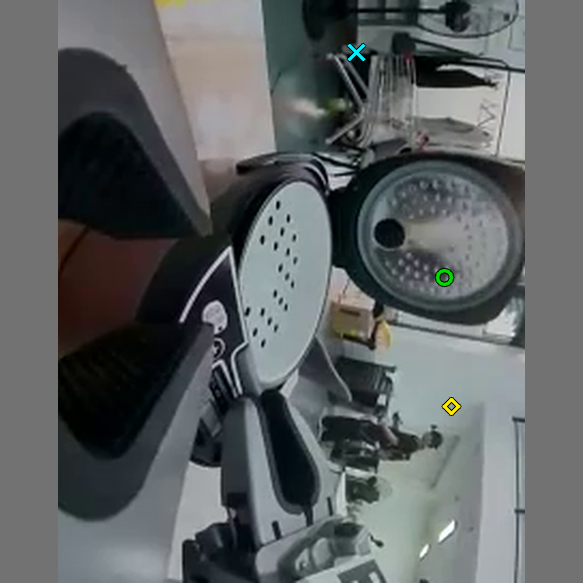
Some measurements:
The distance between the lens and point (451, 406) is 16.1 ft.
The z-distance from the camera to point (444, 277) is 1.4 ft.
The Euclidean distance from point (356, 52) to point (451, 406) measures 17.3 ft.
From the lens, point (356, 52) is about 7.9 ft away.
